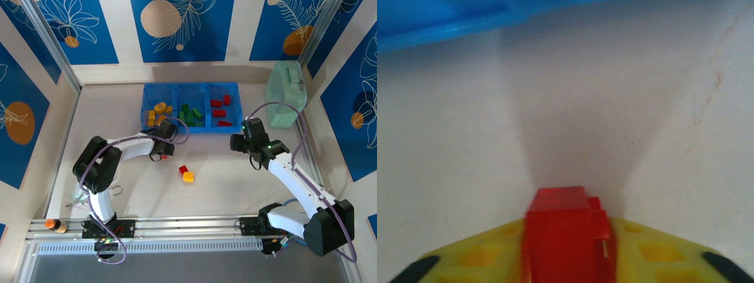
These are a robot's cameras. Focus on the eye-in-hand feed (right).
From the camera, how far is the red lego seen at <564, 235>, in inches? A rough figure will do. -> Looks like 3 inches.
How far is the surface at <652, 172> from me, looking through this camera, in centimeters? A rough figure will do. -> 10 centimeters from the camera.
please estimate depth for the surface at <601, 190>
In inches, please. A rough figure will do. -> Depth: 4 inches.
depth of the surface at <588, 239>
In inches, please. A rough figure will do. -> Around 3 inches.
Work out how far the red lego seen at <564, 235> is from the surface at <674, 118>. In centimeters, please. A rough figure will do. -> Roughly 6 centimeters in a straight line.
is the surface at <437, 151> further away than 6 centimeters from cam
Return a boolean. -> True
